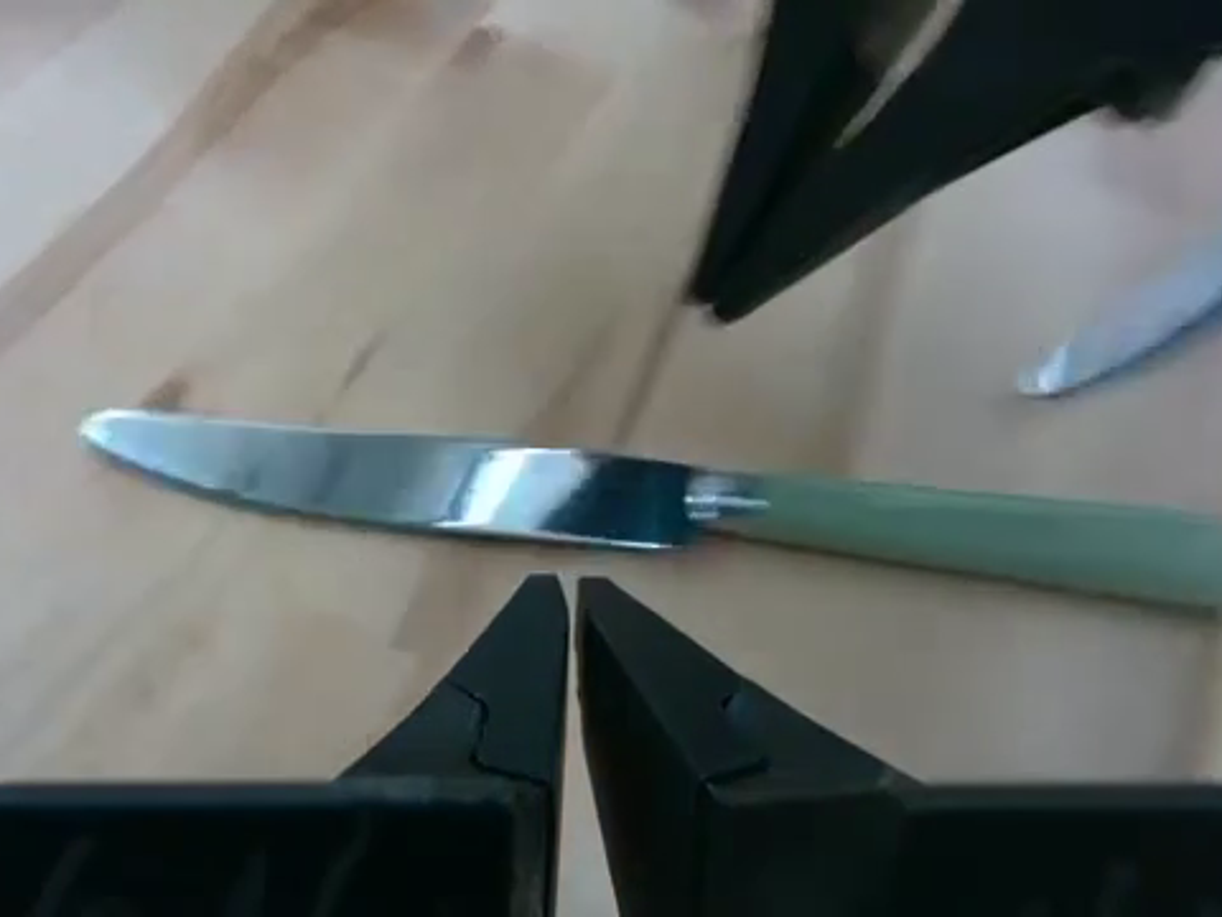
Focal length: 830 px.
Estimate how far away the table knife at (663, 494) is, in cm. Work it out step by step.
Real span ≈ 1.7 cm
Endpoints: (658, 548), (667, 462)
Span in pixels = √((667 − 658)² + (548 − 462)²) = 86 px
Distance = focal length × real span / span in pixels = 830 × 1.7 / 86 = 16.4 cm
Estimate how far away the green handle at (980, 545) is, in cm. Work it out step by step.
Real span ≈ 1.5 cm
Endpoints: (976, 573), (988, 495)
Span in pixels = √((988 − 976)² + (573 − 495)²) = 79 px
Distance = focal length × real span / span in pixels = 830 × 1.5 / 79 = 15.8 cm
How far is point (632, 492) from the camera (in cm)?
15.6
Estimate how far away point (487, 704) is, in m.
0.069
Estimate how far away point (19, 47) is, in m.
0.215
